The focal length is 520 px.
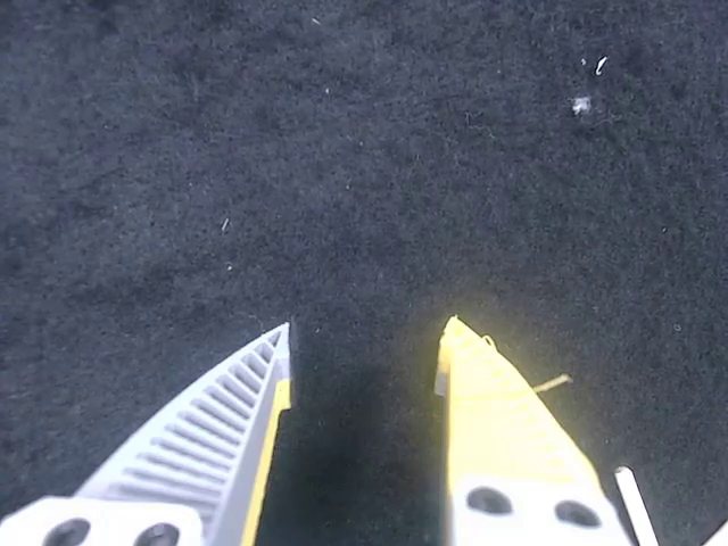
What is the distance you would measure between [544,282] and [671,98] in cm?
8.7

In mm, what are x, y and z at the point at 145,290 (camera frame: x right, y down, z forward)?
(-52, 6, 131)

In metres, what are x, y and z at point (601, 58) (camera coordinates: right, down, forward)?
(0.086, -0.072, 0.179)

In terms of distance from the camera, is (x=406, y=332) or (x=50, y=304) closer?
(x=50, y=304)

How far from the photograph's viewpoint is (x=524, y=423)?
9.5cm

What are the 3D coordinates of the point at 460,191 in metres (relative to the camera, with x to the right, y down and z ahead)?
(0.034, -0.023, 0.160)

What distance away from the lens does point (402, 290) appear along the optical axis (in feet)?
0.502

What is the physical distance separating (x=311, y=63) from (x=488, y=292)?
87mm

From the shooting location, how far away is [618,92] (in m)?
0.181

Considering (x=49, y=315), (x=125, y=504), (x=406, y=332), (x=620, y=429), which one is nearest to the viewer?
(x=125, y=504)

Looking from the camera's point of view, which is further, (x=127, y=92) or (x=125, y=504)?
(x=127, y=92)

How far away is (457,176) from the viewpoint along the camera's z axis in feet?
0.525

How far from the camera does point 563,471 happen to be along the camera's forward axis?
0.084 m

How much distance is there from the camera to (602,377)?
0.175 m

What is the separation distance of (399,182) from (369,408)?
0.067m

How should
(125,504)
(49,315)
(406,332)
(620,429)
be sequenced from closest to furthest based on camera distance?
1. (125,504)
2. (49,315)
3. (406,332)
4. (620,429)

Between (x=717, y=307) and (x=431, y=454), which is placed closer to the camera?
(x=431, y=454)

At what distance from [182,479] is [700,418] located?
0.606 feet

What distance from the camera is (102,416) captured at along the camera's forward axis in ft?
0.417

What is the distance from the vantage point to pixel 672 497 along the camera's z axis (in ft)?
0.592

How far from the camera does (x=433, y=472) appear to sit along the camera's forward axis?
0.506ft

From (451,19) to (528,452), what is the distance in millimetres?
131

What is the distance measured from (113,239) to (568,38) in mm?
157
